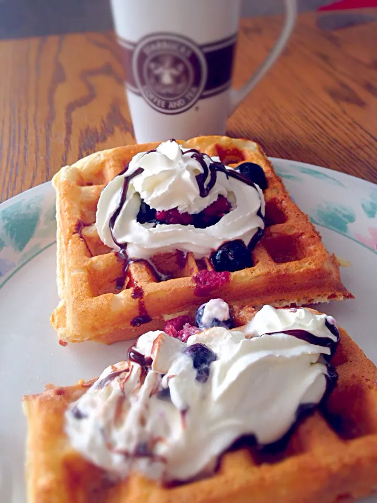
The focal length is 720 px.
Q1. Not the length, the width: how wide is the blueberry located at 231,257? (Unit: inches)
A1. Around 0.6 inches.

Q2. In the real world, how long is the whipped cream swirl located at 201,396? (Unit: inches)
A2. Around 3.3 inches.

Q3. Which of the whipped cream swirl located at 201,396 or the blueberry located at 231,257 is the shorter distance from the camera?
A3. The whipped cream swirl.

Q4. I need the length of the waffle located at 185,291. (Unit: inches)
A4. Around 4.1 inches.

